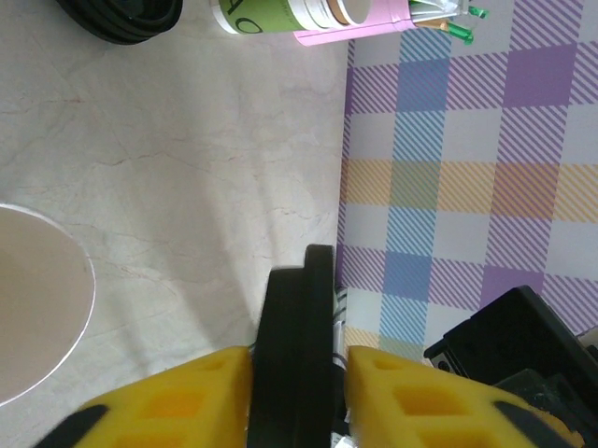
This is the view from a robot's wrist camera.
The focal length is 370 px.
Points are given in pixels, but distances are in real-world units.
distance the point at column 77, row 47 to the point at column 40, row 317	0.195 m
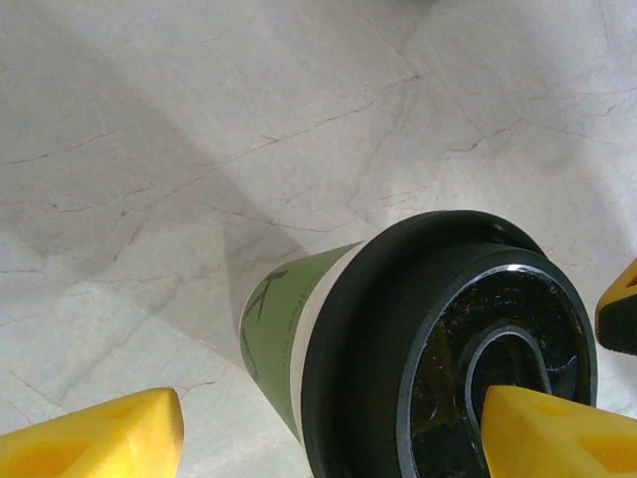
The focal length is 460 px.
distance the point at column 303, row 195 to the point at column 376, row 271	0.120 m
